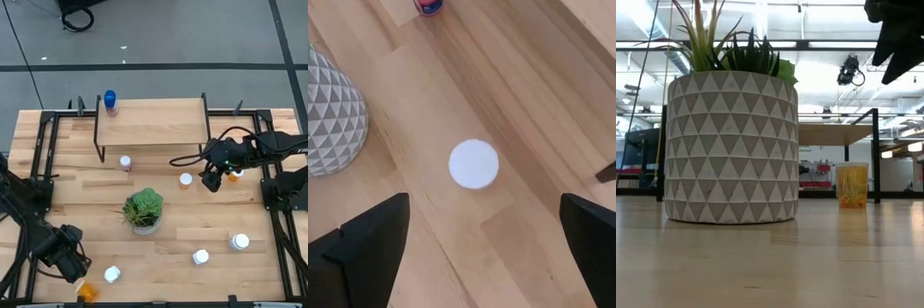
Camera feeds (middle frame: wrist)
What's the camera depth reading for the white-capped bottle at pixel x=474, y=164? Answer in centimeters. Around 24.8 cm.
